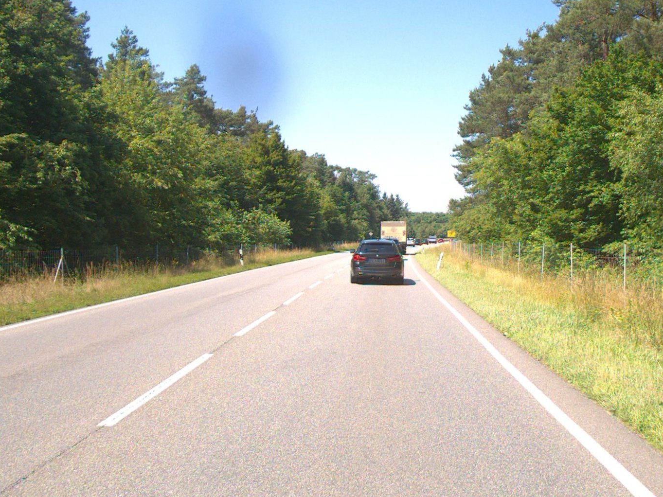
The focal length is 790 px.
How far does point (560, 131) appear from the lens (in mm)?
41383

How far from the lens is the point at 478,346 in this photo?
1121cm

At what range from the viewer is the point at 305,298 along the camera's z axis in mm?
20143

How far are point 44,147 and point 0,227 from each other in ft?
11.3

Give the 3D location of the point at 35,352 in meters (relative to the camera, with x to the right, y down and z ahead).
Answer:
(-3.89, 1.30, 10.66)

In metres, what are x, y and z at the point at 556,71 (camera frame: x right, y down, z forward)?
(13.99, -10.53, 47.97)

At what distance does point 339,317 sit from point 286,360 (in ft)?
18.1

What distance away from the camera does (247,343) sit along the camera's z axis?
457 inches

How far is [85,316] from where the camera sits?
1556 cm

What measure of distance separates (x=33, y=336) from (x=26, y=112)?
21921mm

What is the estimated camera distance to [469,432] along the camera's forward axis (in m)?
6.33

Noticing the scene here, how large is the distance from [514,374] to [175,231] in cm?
3744

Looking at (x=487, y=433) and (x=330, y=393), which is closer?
(x=487, y=433)

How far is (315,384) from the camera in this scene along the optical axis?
838 cm

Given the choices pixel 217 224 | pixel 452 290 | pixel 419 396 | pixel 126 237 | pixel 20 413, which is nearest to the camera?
pixel 20 413

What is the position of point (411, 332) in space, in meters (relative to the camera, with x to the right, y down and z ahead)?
(1.35, 1.34, 13.09)

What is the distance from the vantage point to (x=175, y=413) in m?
6.99

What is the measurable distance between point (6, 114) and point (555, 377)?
25333mm

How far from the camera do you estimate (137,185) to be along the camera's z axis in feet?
125

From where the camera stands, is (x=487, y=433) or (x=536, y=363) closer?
(x=487, y=433)

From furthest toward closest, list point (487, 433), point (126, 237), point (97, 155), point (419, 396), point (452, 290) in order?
point (126, 237) → point (97, 155) → point (452, 290) → point (419, 396) → point (487, 433)

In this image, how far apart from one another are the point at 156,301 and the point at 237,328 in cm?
625
